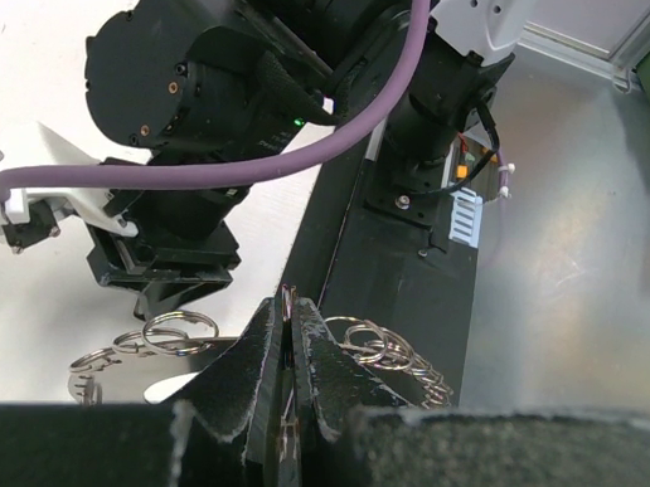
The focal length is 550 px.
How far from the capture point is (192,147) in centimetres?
24.7

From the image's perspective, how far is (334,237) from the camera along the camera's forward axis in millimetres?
489

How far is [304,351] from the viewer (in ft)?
0.33

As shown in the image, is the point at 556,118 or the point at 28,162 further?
the point at 556,118

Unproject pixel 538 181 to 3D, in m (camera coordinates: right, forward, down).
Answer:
(0.226, 0.593, -0.066)

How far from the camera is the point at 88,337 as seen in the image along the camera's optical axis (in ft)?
1.26

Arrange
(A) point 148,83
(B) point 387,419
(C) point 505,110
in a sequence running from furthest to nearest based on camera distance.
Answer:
1. (C) point 505,110
2. (A) point 148,83
3. (B) point 387,419

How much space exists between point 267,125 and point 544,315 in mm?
347

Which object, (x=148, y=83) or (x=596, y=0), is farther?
(x=596, y=0)

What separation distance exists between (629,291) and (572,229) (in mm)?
79

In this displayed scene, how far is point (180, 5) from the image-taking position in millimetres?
207

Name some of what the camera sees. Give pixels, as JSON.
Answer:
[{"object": "flat grey-brown keyring", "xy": [165, 336]}]

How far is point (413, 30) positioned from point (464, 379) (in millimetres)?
299

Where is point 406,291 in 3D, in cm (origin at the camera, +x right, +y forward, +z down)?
(6.9, 47.6, 4.1)

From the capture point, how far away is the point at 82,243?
1.381 feet

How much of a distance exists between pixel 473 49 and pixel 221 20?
264 millimetres

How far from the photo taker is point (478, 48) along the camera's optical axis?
1.367ft

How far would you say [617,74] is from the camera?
0.73 metres
